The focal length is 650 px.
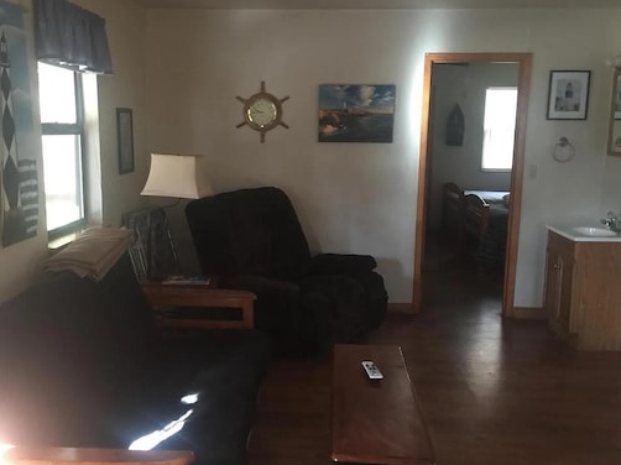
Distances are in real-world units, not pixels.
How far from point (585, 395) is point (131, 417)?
2.60m

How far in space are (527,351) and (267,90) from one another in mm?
2642

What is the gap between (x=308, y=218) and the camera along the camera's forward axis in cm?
515

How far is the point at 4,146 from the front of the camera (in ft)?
8.41

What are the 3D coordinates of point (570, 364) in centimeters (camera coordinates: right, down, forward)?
(165, 84, 423)

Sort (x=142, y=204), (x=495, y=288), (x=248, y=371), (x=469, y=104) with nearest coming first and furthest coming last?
(x=248, y=371) → (x=142, y=204) → (x=495, y=288) → (x=469, y=104)

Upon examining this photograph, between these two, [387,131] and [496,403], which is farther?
[387,131]

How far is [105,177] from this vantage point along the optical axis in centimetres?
393

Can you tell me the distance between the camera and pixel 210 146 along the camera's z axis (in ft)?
16.6

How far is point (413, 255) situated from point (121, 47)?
2637mm

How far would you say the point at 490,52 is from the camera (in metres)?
4.90

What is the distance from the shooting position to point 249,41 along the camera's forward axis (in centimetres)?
494

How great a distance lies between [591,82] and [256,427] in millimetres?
3581

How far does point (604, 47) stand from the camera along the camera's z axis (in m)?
4.92

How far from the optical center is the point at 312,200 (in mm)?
5131

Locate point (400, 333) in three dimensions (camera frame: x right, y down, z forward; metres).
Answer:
(0.65, 0.73, 4.76)

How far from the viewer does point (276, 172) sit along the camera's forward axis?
5089mm

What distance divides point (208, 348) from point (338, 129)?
2.46 meters

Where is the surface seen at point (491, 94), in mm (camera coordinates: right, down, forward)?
(2365, -1801, 8760)

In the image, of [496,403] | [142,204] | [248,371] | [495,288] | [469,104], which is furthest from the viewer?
[469,104]

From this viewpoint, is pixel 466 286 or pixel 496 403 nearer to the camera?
pixel 496 403

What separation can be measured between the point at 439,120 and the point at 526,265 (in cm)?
404

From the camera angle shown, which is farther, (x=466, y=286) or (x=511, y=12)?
(x=466, y=286)
